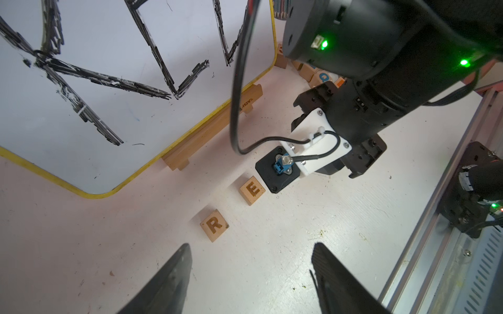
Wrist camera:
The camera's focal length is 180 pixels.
Say whether the wooden stand at (x=175, y=158) is left of the gripper.

yes

Along the line the hand is pointing, how far ahead of the fingertips does the wooden stand at (x=175, y=158) lie in meters? Leave out the unit.

0.158

